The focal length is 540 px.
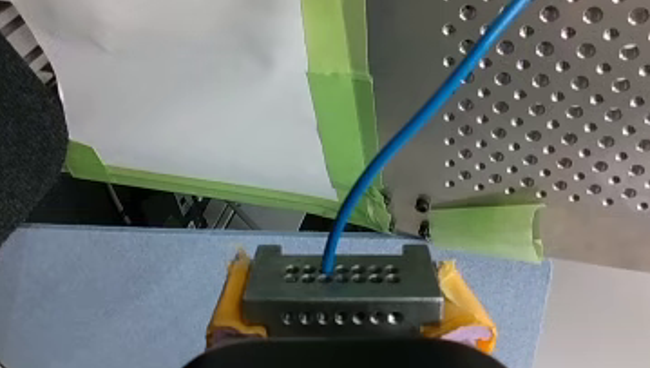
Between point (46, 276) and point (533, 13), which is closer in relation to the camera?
point (533, 13)

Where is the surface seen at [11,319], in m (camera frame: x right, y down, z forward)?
(-0.350, 0.152, 0.612)

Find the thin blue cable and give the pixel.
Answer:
[415,125]

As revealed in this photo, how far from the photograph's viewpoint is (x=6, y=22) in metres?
0.451

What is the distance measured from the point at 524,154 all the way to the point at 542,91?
0.050 meters

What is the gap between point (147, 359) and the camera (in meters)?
0.622

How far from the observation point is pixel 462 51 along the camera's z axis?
0.308m

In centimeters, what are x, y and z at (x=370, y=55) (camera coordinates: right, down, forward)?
(2.7, -7.7, 33.1)

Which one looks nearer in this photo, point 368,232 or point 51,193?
point 368,232

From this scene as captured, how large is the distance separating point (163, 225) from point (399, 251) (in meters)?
0.591

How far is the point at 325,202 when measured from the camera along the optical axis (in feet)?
1.506

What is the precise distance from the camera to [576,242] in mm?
387

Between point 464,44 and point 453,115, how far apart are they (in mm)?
52

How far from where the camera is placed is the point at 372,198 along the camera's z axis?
1.391ft

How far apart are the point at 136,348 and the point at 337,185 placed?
33.8 centimetres

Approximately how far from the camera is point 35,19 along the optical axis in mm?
428

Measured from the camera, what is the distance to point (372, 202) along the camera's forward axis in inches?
16.79

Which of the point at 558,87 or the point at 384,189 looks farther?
the point at 384,189
